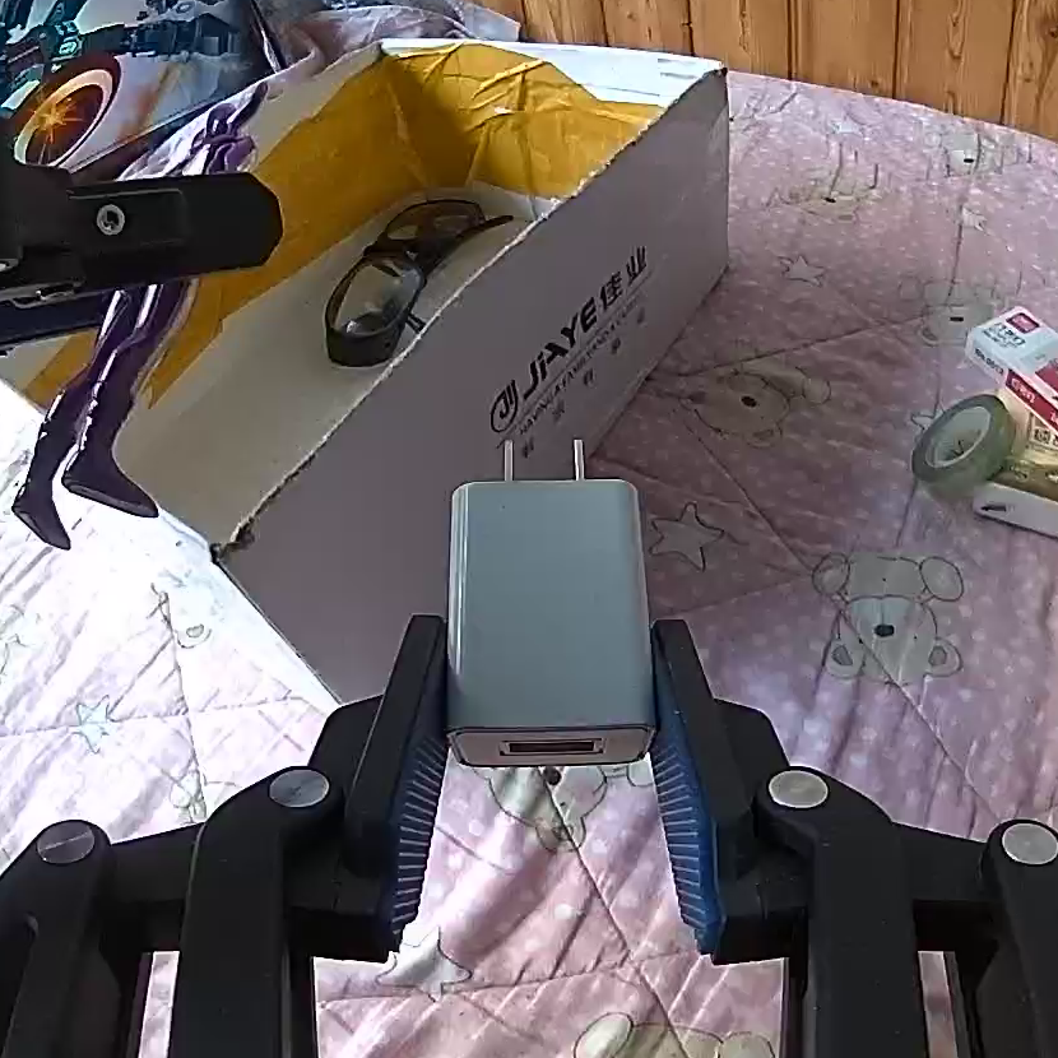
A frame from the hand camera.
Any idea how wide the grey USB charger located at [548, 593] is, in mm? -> 30 mm
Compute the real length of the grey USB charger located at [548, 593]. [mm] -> 45 mm
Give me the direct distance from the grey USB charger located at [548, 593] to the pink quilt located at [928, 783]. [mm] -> 187 mm
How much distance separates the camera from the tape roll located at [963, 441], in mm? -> 285 mm
